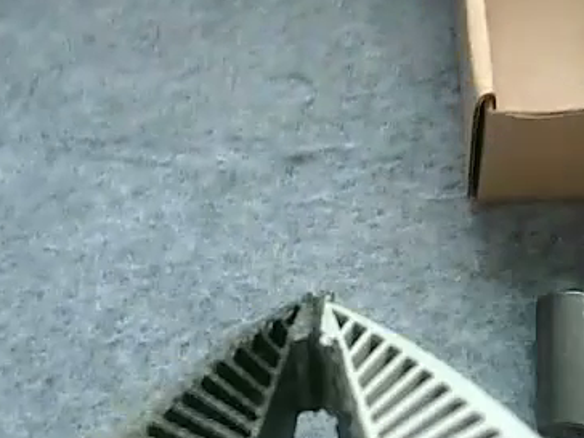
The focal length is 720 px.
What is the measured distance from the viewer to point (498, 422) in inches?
3.68

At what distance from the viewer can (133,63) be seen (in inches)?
10.69

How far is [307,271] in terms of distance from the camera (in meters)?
0.216

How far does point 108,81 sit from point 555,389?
7.34 inches

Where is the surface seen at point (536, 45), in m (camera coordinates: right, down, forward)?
(0.083, -0.059, 0.239)

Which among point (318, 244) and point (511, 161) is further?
point (318, 244)

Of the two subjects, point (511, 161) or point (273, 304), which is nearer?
point (511, 161)

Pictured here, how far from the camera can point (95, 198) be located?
9.64 inches

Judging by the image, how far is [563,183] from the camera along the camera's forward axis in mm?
200

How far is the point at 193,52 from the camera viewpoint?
27.0cm

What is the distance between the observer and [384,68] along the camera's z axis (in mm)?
249

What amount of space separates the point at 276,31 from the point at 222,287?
4.04 inches

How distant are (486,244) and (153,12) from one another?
159 millimetres

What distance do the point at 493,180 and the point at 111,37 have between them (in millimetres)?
158

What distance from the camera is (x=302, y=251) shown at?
0.220 m

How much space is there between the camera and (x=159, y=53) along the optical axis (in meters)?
0.272

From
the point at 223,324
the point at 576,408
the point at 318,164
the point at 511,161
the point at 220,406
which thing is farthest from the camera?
the point at 318,164

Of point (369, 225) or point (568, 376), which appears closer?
point (568, 376)

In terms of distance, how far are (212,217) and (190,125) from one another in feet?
0.127

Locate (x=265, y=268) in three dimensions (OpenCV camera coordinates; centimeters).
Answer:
(-0.8, 1.5, 22.0)

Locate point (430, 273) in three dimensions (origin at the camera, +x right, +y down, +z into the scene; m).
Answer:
(0.040, 0.016, 0.209)

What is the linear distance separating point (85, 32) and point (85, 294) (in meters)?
0.111

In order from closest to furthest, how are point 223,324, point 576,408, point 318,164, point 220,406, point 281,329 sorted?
point 220,406
point 281,329
point 576,408
point 223,324
point 318,164
